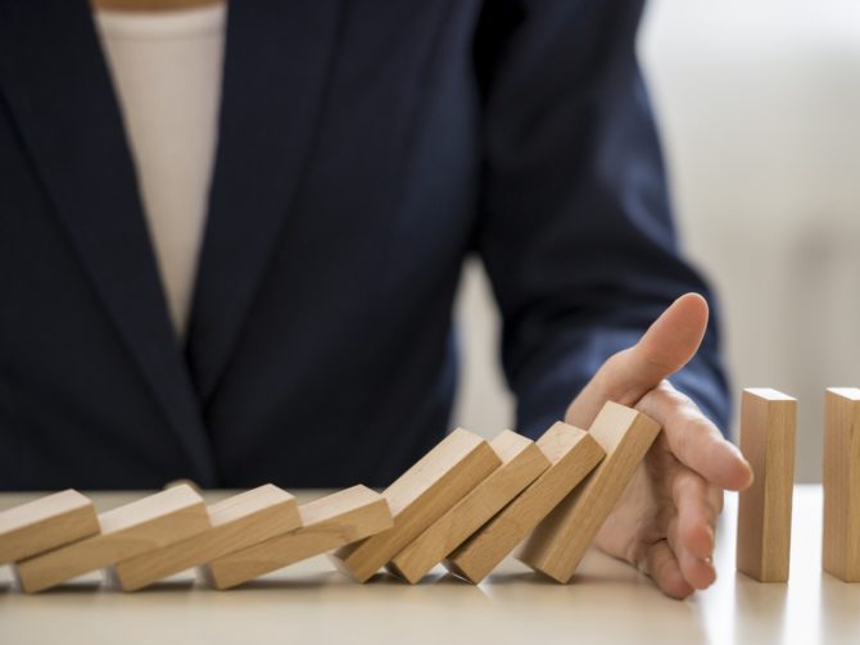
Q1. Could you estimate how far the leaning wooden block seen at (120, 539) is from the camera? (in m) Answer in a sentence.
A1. Its depth is about 0.9 meters.

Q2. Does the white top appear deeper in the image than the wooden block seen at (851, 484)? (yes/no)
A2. yes

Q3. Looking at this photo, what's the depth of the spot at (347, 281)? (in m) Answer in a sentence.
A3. The camera is 1.3 meters from the spot at (347, 281).

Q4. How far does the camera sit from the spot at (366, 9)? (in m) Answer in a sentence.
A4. Its depth is about 1.2 meters.

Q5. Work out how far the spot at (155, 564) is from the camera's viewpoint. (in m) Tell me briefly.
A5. Around 0.9 meters.

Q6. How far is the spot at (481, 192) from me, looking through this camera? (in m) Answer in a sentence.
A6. It's roughly 1.3 meters from the lens.

